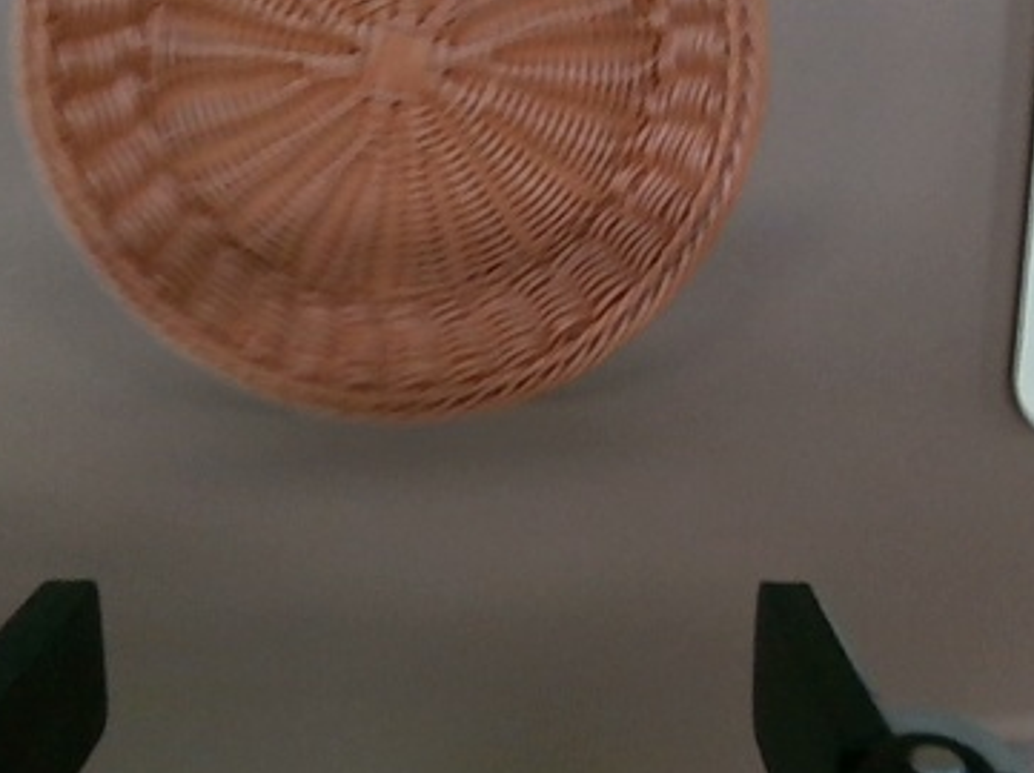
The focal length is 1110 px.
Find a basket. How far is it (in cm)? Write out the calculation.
Location: (388, 12)
Edge pixels: (18, 41), (763, 41)
Apparent size = 763 - 18 = 745 px
True size: about 28.9 cm
Distance = focal length * true size / apparent size = 1110 * 28.9 / 745 = 43.1 cm
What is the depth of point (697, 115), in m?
0.46
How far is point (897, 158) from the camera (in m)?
0.51
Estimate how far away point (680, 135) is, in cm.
47.0
